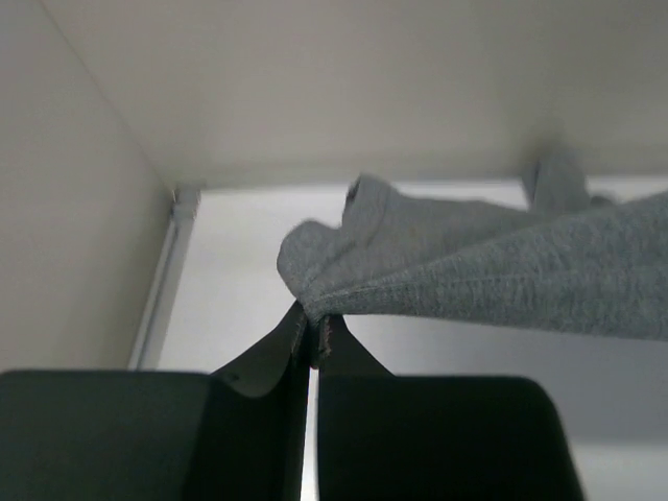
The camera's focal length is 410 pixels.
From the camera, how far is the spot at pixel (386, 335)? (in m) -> 0.477 metres
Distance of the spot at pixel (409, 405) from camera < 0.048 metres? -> Yes
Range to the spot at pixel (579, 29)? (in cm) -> 41.0 centimetres
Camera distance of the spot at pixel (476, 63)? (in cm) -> 44.5 centimetres
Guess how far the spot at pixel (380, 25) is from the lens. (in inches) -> 16.2 inches
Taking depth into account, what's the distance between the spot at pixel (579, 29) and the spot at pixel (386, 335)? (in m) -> 0.378 metres
